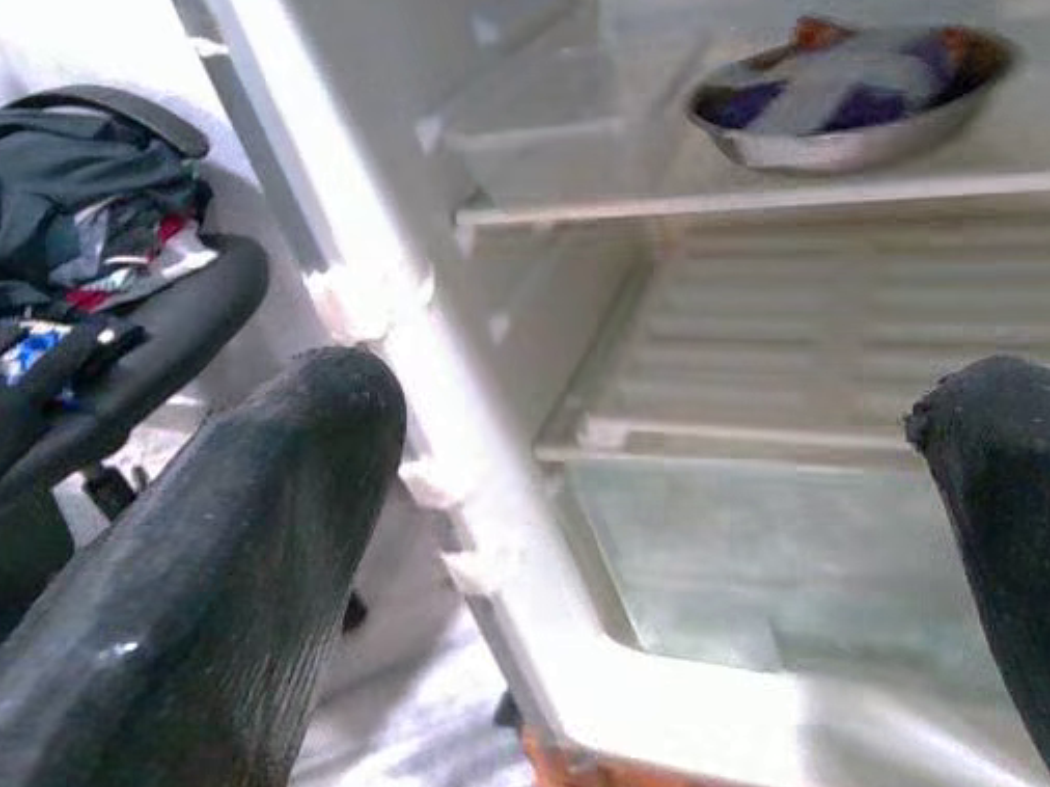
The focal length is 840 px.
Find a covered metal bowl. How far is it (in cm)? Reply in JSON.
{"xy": [847, 79], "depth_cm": 42.2}
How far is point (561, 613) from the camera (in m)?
0.605
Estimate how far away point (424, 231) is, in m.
0.451
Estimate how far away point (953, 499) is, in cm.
9.3
